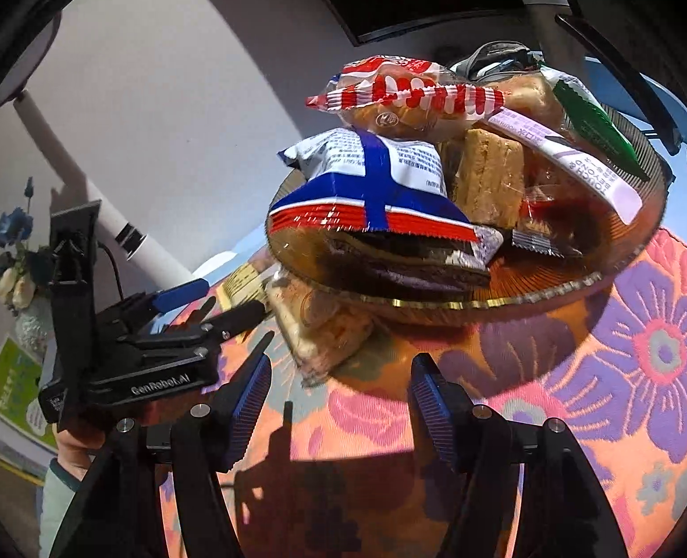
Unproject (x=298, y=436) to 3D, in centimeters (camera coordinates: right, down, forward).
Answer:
(-2.7, 9.4, 14.2)

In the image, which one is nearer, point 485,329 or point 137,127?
point 485,329

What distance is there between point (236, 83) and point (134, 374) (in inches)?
13.98

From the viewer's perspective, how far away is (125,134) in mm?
237

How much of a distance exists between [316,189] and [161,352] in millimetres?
118

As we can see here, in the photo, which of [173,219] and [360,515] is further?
[173,219]

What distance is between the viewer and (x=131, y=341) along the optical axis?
0.406 feet

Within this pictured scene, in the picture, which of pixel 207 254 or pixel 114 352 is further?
pixel 207 254

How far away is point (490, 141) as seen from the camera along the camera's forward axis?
0.117m

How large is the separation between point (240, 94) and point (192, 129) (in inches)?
3.13

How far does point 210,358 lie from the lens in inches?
4.95

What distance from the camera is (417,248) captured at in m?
0.118

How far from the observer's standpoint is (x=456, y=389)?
3.31 inches

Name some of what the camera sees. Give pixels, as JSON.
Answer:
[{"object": "green booklet", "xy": [11, 390]}, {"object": "ribbed amber glass bowl", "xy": [509, 301]}, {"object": "clear-wrapped pastry", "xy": [321, 327]}]

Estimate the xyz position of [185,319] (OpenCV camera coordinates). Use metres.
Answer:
(-0.167, 0.042, 0.252)

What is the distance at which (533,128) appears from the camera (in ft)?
0.327

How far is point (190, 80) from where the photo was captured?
244mm

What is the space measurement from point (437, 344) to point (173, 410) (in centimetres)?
23.8
